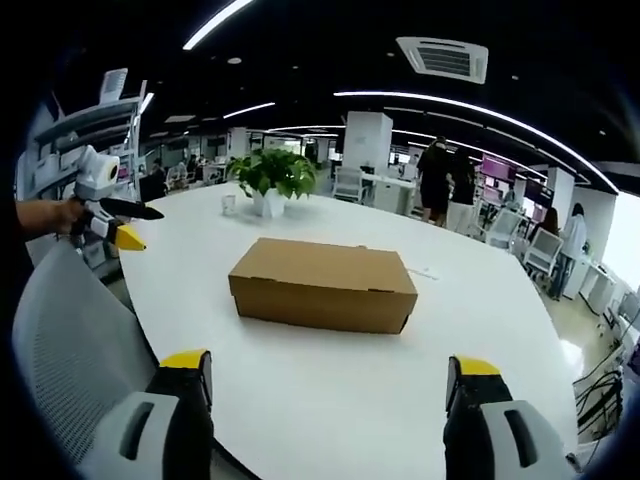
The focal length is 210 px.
Between the spot at pixel (198, 189) and the spot at pixel (430, 133), which is at greater depth? -> The spot at pixel (430, 133) sits farther back.
Work out how far the spot at pixel (302, 201) is from the camera's viewpoint. -> About 118.1 centimeters.
Tell me whether the spot at pixel (247, 290) is closer to the camera than the spot at pixel (400, 390). Yes or no? -> No
Depth of the spot at pixel (360, 292) from the viewer? -> Looks like 30.3 centimeters.
How far do you reckon the spot at pixel (360, 292) is from the spot at pixel (247, 290)? -> About 17.6 centimeters.
What's the distance from my viewpoint to the spot at pixel (270, 312)? -> I'd say 33.6 centimeters.
